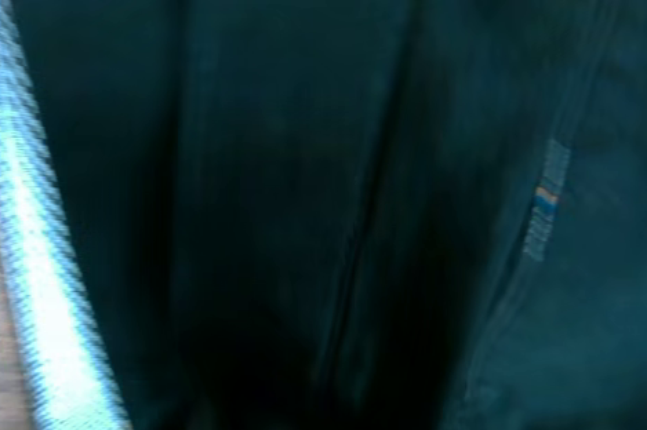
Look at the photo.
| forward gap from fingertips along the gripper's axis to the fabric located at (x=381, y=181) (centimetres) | 4.6 |
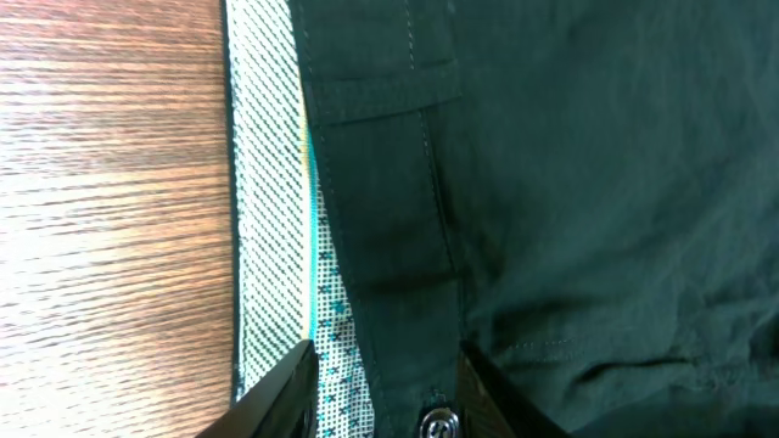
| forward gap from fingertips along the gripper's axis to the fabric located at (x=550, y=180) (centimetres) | 6.9 |
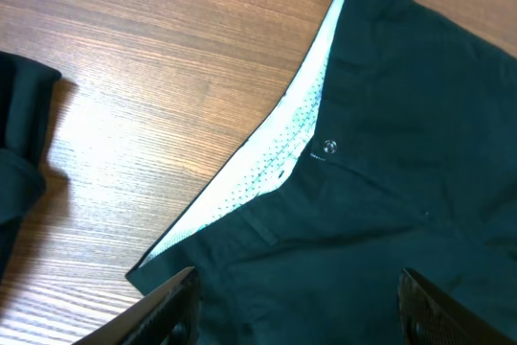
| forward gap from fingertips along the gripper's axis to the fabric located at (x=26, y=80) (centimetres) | 20.1 |
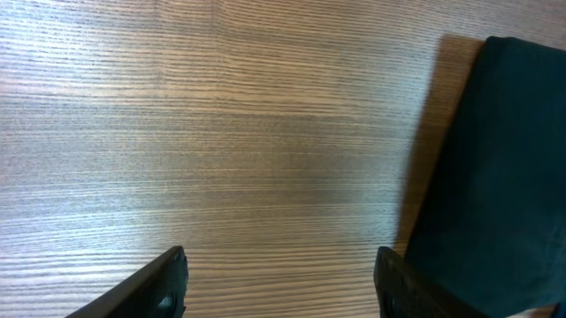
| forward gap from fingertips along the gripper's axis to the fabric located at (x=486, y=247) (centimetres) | 12.6 |
